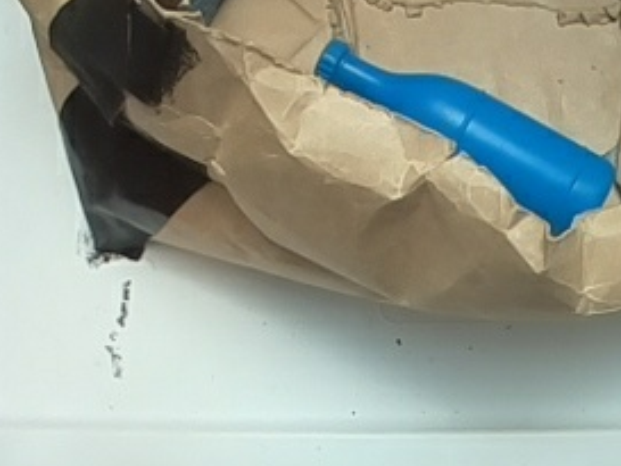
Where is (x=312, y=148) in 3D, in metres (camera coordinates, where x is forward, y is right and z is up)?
(0.178, 0.000, 0.020)

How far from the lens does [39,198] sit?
0.941ft

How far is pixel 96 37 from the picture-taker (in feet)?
0.618

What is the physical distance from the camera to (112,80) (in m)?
0.193

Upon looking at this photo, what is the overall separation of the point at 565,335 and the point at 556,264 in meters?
0.103

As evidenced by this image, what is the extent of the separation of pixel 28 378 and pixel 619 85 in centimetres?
24.8

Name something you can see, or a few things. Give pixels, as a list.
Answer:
- bottle [467, 132]

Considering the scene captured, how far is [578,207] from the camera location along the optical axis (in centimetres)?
25.1

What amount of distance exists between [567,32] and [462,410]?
0.492ft

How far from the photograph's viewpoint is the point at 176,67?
0.191 meters

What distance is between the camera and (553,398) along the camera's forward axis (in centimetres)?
26.4

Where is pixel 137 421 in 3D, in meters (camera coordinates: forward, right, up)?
(0.269, -0.063, -0.068)

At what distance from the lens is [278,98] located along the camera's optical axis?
0.181 m

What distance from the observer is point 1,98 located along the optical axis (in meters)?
0.295
